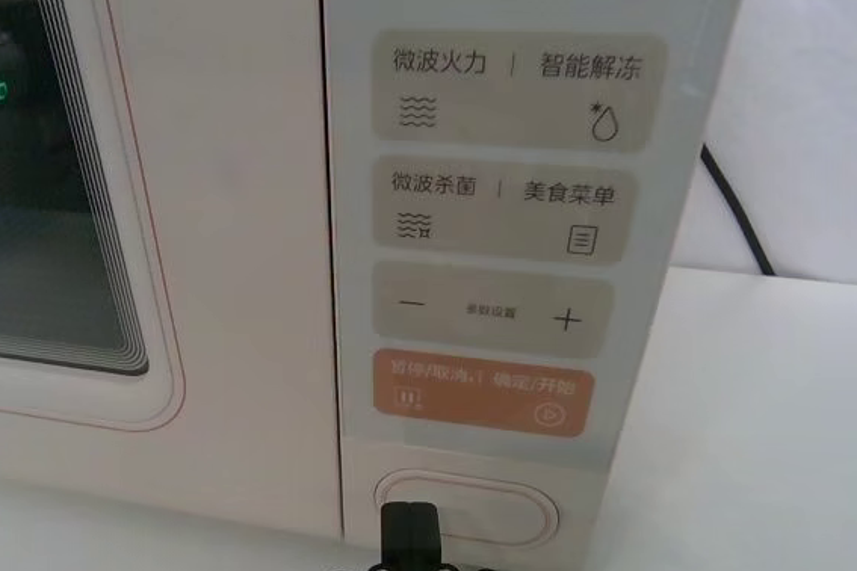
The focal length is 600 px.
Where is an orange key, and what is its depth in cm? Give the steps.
Location: (484, 391)
Endpoints: (374, 381), (588, 405)
Span in pixels = √((588 - 374)² + (405 - 381)²) = 215 px
Physical span ≈ 5.9 cm
Distance = focal length · physical span / span in pixels = 600 · 5.9 / 215 = 16.5 cm
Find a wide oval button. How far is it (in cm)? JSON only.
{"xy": [493, 514], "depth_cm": 18.7}
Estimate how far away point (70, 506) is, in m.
0.24
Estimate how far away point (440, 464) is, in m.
0.18
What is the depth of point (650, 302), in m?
0.14
